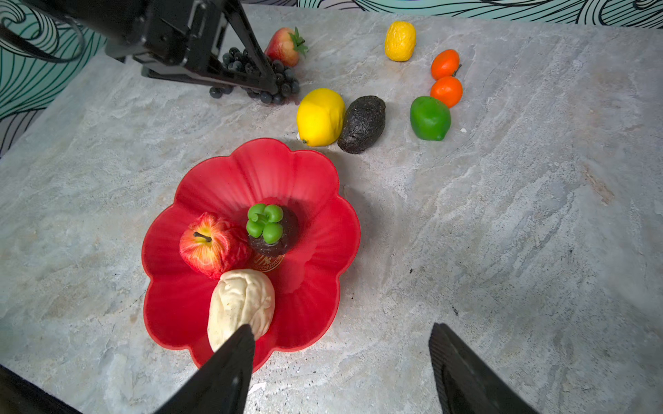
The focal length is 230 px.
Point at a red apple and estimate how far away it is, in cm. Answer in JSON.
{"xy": [215, 250], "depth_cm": 24.4}
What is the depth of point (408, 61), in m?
0.41
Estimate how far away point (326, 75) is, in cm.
42.2
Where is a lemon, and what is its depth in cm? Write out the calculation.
Position in the image: (321, 112)
Edges: (297, 113), (343, 121)
Apparent size = √((343 - 297)² + (121 - 113)²) = 47 px
Actual size ≈ 6.5 cm
Distance from the camera = focal length · actual size / apparent size = 230 · 6.5 / 47 = 31.8 cm
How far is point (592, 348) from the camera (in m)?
0.23
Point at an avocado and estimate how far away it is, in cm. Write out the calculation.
Position in the image: (364, 114)
Edges: (344, 119), (383, 130)
Apparent size = √((383 - 344)² + (130 - 119)²) = 41 px
Actual size ≈ 5.4 cm
Distance from the camera = focal length · actual size / apparent size = 230 · 5.4 / 41 = 30.3 cm
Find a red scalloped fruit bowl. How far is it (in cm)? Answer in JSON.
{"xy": [266, 173], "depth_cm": 32.7}
